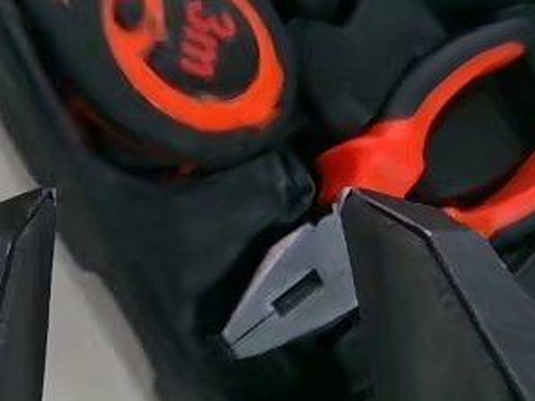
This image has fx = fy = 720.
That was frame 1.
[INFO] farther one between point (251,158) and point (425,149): Point (425,149).
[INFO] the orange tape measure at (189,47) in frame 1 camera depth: 6.5 in.
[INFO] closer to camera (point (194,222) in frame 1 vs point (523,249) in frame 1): Point (194,222) in frame 1.
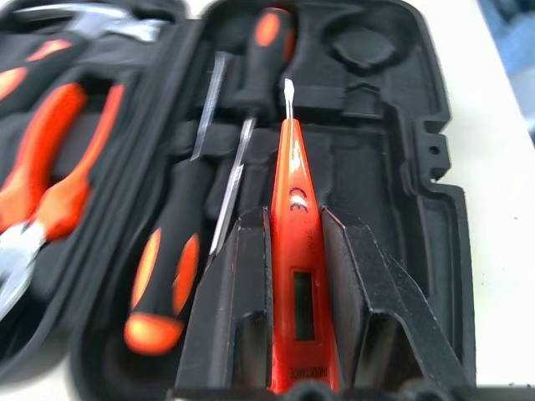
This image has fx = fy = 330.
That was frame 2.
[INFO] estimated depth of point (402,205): 6.0 in.
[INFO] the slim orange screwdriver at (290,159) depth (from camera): 4.3 in.
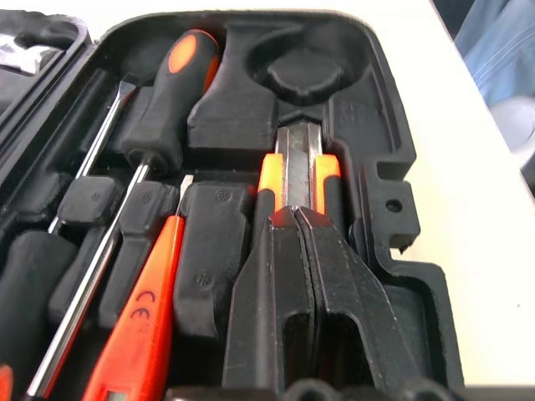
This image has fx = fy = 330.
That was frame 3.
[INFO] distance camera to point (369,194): 4.0 in.
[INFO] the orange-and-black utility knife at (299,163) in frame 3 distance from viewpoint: 4.9 in.
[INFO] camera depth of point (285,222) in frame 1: 6.6 in.
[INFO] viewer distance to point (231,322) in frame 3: 2.3 in.
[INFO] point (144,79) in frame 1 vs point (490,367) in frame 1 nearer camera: Point (490,367) in frame 1.
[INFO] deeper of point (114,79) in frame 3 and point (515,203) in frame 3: Point (114,79) in frame 3.
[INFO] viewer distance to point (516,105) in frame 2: 7.8 in.
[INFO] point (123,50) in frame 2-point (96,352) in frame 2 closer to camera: Point (96,352) in frame 2.
